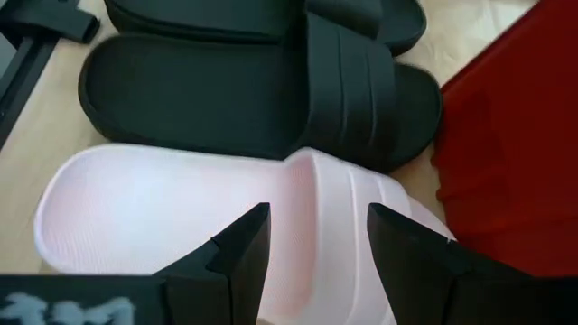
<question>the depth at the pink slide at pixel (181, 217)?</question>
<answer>16.5 centimeters</answer>
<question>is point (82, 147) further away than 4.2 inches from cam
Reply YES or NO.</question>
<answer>YES</answer>
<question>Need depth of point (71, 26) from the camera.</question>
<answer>20.6 centimeters</answer>
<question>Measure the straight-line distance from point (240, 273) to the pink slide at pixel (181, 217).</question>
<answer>11.1 centimeters</answer>
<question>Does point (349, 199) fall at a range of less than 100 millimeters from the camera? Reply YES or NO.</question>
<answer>NO</answer>
